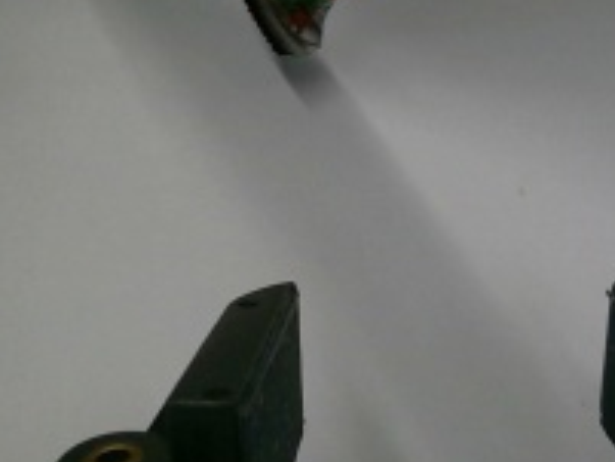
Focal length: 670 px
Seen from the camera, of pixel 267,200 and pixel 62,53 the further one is pixel 62,53.
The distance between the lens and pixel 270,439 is 7.9 centimeters.
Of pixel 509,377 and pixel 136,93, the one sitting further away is pixel 136,93.
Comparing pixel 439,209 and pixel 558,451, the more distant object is pixel 439,209.
